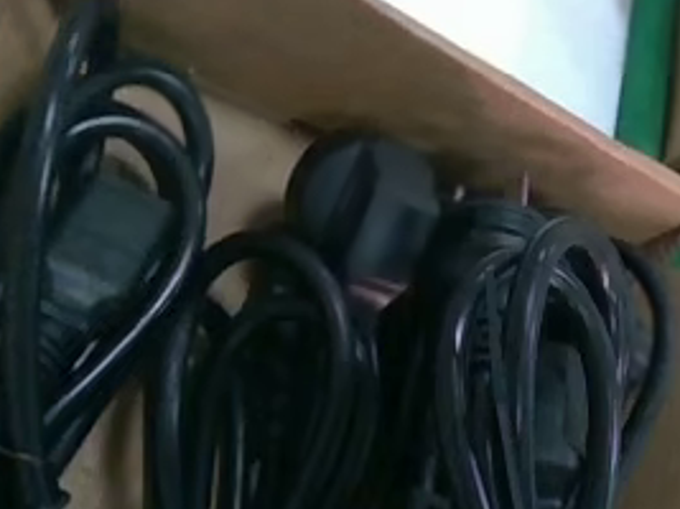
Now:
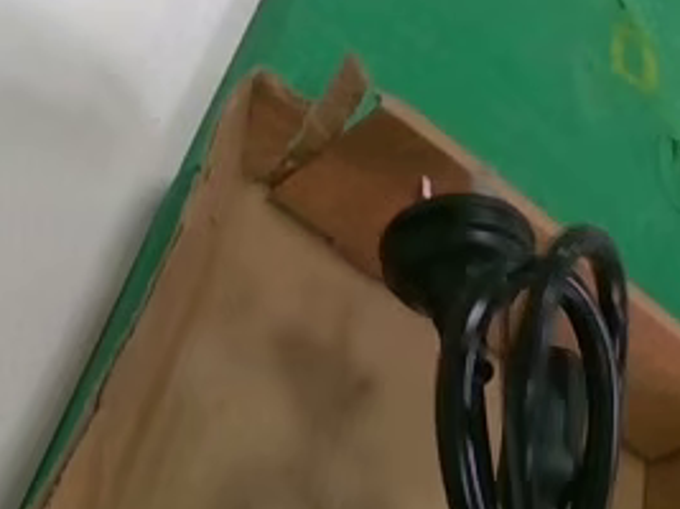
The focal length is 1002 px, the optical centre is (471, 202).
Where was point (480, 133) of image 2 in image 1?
out of view
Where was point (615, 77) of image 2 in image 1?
out of view
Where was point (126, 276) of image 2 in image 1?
out of view
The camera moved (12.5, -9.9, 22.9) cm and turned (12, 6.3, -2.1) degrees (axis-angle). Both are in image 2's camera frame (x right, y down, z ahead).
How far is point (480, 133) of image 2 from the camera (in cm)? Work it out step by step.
Match in image 1: out of view, so can't triangulate
Estimated depth ~ 37.1 cm
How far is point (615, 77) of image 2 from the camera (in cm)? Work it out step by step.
Match in image 1: out of view, so can't triangulate
Estimated depth ~ 46.2 cm
